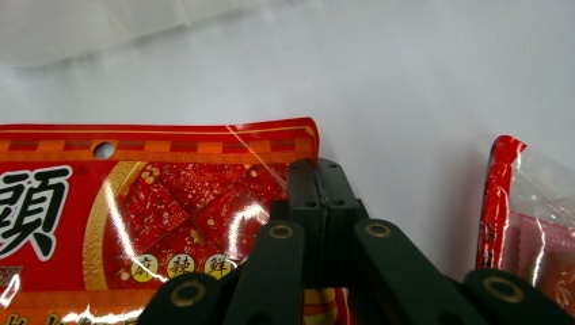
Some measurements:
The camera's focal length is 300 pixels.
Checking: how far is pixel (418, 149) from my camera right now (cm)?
Somewhere near 11.9 cm.

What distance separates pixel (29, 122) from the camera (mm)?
121 mm, roughly.

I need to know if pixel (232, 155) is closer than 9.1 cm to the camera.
No

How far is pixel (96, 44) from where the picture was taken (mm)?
Estimated at 129 mm.

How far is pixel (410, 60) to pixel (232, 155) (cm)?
approx 9.0 cm

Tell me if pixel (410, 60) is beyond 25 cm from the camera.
No

